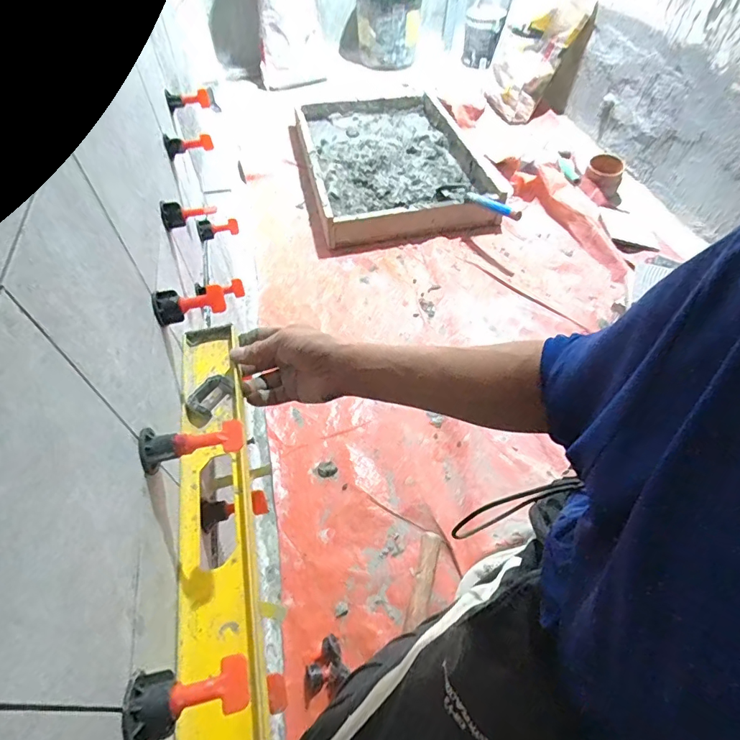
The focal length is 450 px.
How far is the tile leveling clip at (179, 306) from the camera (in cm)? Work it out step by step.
Edges: (153, 311), (225, 296)
True span ≈ 6.8 cm
Apparent span = √((225 - 153)² + (311 - 296)²) = 74 px
Distance = focal length × true span / apparent span = 450 × 6.8 / 74 = 41.4 cm
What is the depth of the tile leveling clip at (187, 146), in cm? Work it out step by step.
Edges: (165, 149), (211, 137)
True span ≈ 6.4 cm
Apparent span = √((211 - 165)² + (149 - 137)²) = 48 px
Distance = focal length × true span / apparent span = 450 × 6.4 / 48 = 60.0 cm
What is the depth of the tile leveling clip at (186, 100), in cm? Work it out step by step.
Edges: (166, 101), (212, 95)
True span ≈ 7.1 cm
Apparent span = √((212 - 166)² + (101 - 95)²) = 46 px
Distance = focal length × true span / apparent span = 450 × 7.1 / 46 = 69.5 cm
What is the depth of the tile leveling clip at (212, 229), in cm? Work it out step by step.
Edges: (197, 232), (238, 224)
True span ≈ 6.6 cm
Apparent span = √((238 - 197)² + (232 - 224)²) = 42 px
Distance = focal length × true span / apparent span = 450 × 6.6 / 42 = 70.7 cm
